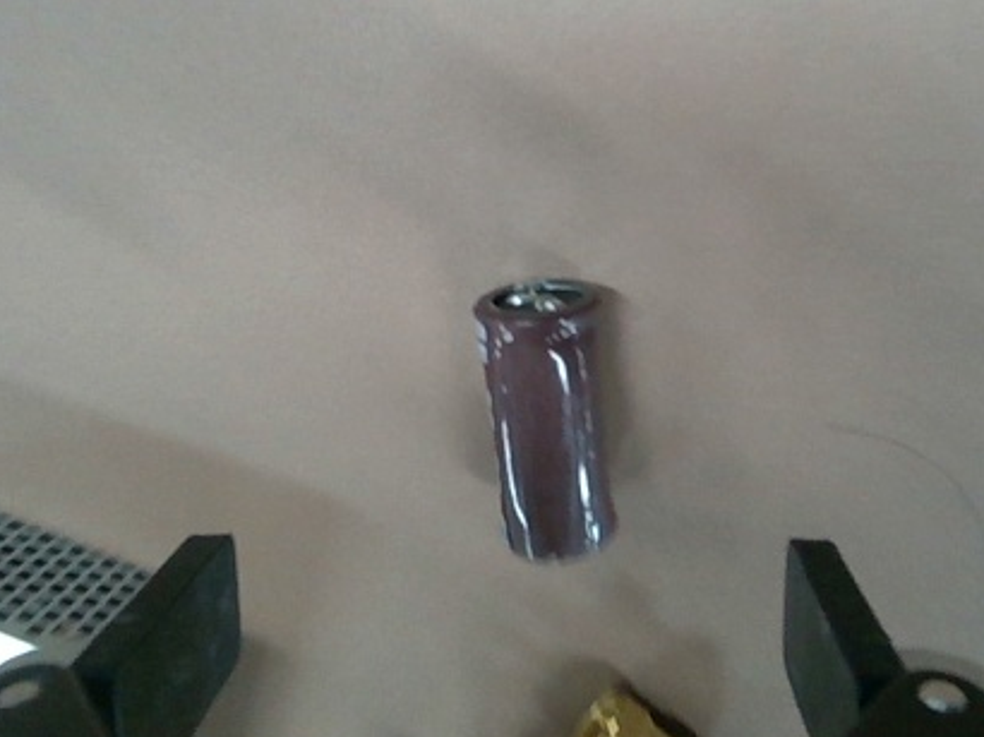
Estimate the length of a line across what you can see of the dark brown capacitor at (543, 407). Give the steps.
True size ≈ 6.6 cm
Edges: (542, 279), (545, 560)
Size in the image = √((545 - 542)² + (560 - 279)²) = 281 px
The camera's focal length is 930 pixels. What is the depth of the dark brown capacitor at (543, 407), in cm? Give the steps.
Depth = focal length × true size / size in the image = 930 × 6.6 / 281 = 21.8 cm
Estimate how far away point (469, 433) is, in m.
0.24
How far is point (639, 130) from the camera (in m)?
0.22
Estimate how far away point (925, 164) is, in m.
0.21
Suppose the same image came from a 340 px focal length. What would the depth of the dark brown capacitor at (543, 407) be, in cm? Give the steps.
Depth = focal length × true size / size in the image = 340 × 6.6 / 281 = 8.0 cm
